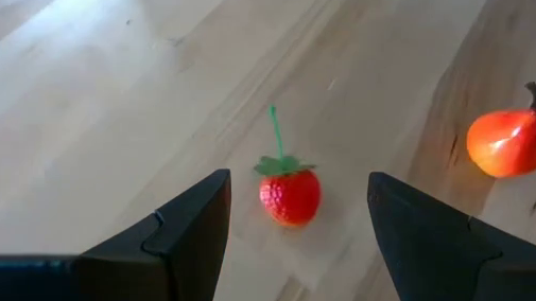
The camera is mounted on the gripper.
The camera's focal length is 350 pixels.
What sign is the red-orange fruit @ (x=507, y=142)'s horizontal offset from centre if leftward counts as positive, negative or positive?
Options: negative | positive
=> negative
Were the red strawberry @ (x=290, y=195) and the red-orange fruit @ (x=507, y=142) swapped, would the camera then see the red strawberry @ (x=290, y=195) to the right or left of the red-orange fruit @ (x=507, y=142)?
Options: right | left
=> right
